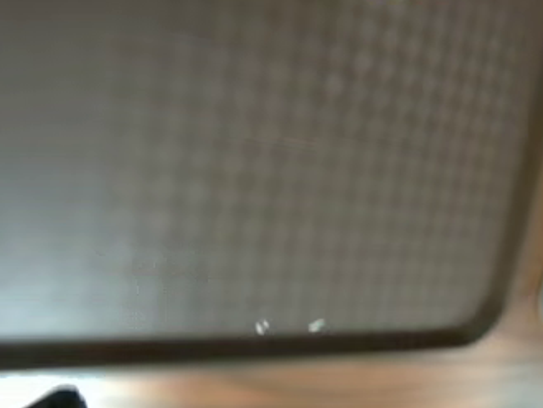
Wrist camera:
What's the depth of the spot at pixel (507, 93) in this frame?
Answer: Approx. 0.376 metres.
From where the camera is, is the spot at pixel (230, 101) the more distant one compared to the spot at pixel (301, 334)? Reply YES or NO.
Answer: NO.
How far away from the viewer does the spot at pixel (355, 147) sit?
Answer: Approx. 0.332 metres.
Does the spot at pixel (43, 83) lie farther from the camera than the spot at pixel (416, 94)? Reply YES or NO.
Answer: NO.
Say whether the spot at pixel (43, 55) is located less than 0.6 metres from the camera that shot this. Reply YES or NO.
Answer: YES.
